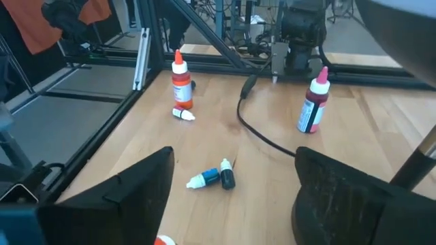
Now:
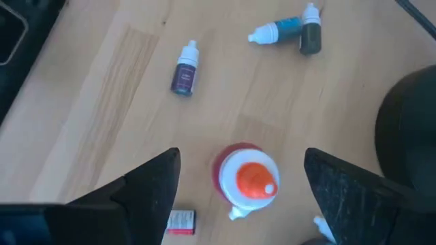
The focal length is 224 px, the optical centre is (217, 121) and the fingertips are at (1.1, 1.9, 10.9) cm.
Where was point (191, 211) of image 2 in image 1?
out of view
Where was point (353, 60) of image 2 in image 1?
[263, 187]
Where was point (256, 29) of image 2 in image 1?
[191, 179]
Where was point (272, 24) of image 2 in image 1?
[199, 175]
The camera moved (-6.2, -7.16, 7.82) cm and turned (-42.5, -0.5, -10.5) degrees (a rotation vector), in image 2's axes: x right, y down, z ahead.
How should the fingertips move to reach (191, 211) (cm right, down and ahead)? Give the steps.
Match in image 1: out of view, so can't triangulate
Estimated depth ≈ 17.4 cm
Right of the camera = (x − centre x) × depth / focal length = (191 − 217) × 17.4 / 224 = -2.0 cm
Down from the camera = (y − centre y) × depth / focal length = (211 − 121) × 17.4 / 224 = 7.0 cm
Offset = (right, down, depth) − fingertips = (-2.0, 7.0, 17.4) − (1.1, 1.9, 10.9) = (-3.1, 5.1, 6.5) cm
Would the fingertips close on that exact spot? no
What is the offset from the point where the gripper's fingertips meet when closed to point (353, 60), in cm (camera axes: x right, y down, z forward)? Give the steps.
Match in image 1: (263, 187)
Lens distortion: small
Corrected for the turn = (263, 187) rotated by (42.5, 0.5, 10.5) degrees = (271, 21)
Disparity in x = 271 − 353 = -82 px
Pixels from centre = 271 − 217 = 54 px
Depth = (focal length × move right − pixels from centre × move ahead) / disparity = (224 × (-6.2) − 54 × 7.82) / (-82) = (-1388.8 − 422.28) / (-82) = -1811.08 / (-82) = 22.1 cm
Right of the camera ≈ 13.6 cm
Down from the camera ≈ -6.1 cm
Offset = (right, down, depth) − fingertips = (13.6, -6.1, 22.1) − (1.1, 1.9, 10.9) = (12.5, -8.0, 11.2) cm
Would the fingertips close on that exact spot? no
